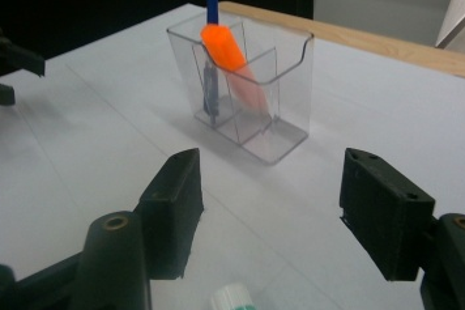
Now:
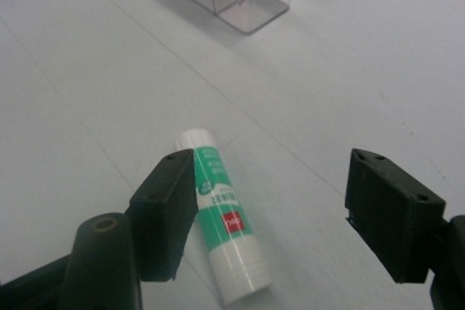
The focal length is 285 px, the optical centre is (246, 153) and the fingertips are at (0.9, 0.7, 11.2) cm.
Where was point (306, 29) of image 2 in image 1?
[328, 155]
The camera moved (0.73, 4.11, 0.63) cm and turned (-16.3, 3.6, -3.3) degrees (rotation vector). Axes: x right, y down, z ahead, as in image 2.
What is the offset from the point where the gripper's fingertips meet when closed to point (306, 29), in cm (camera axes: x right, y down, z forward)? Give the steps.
In image 1: (328, 155)
Lens distortion: small
With the camera's turn undone = (328, 155) rotated by (16.3, -3.6, 3.3) degrees = (314, 77)
Shift in y = 77 - 29 = 48 px
Pixels from centre = 77 - 153 = -76 px
Depth = (focal length × move down - pixels from centre × move ahead) / shift = (285 × 4.11 - (-76) × 0.63) / 48 = (1171.35 - (-47.88)) / 48 = 1219.23 / 48 = 25.4 cm
Right of the camera ≈ 5.4 cm
Down from the camera ≈ -11.2 cm
From the fingertips = (right, down, depth) - fingertips = (5.4, -11.2, 25.4) - (0.9, 0.7, 11.2) = (4.5, -11.9, 14.2) cm
If I closed now, would that point be between the fingertips? no
